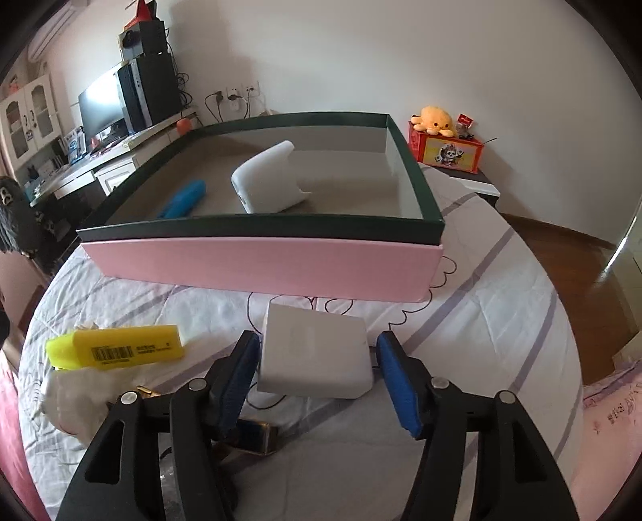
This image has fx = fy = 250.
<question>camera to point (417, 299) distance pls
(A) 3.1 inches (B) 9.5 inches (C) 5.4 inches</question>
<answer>(C)</answer>
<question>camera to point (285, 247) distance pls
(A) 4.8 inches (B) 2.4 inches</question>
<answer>(A)</answer>
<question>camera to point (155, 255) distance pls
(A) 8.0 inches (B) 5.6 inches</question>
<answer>(B)</answer>
